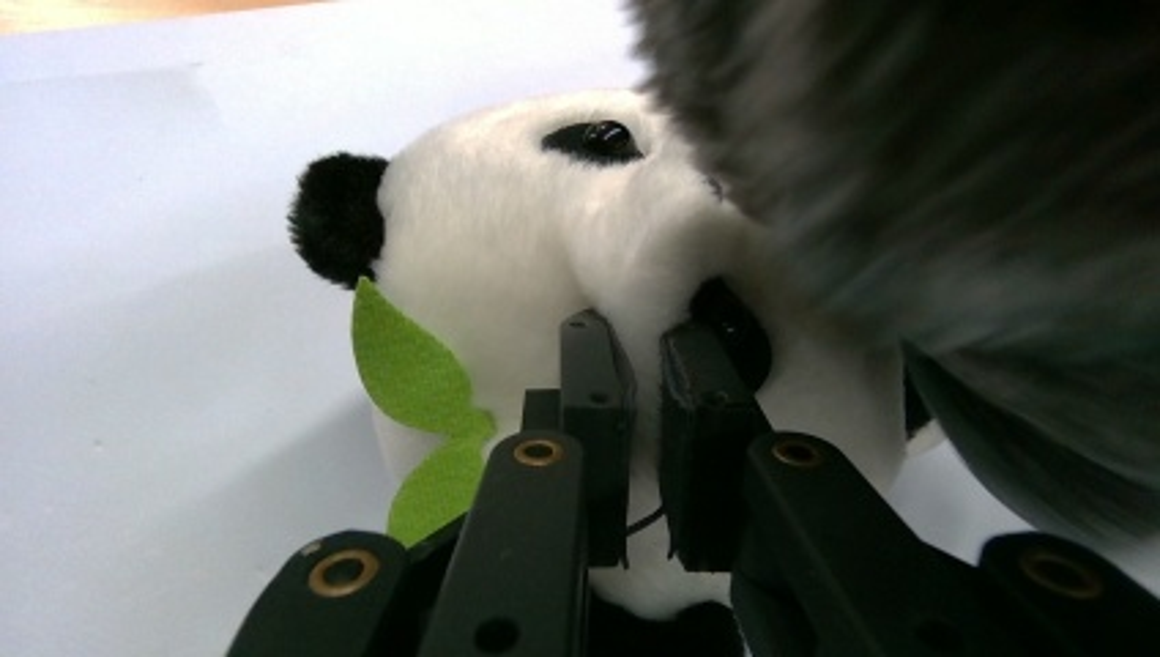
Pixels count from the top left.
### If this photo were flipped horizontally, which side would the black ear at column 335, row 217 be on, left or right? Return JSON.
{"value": "right"}

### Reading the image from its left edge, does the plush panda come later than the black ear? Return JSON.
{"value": "yes"}

